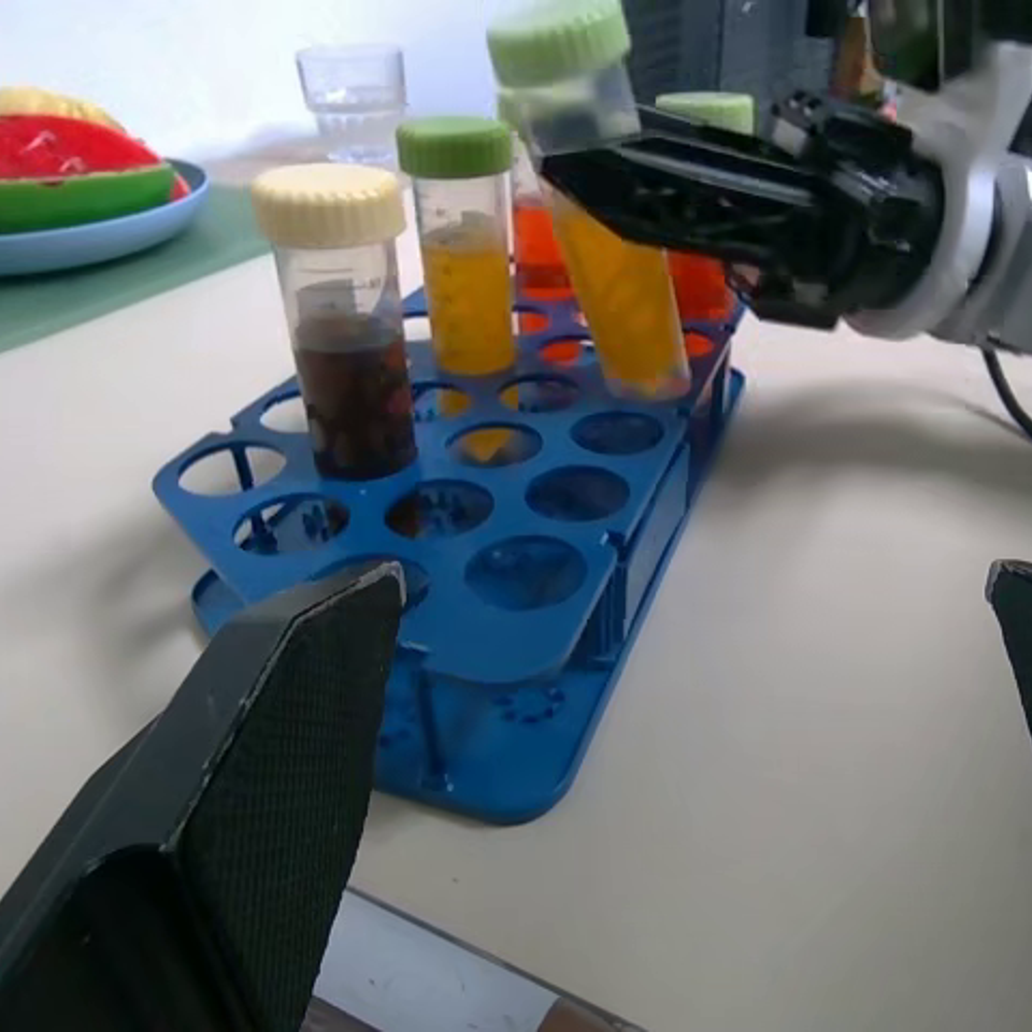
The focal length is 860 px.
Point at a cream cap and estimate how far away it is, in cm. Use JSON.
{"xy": [308, 205], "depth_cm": 18.5}
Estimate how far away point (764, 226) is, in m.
0.23
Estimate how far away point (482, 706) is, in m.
0.21
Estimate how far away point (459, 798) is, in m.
0.19
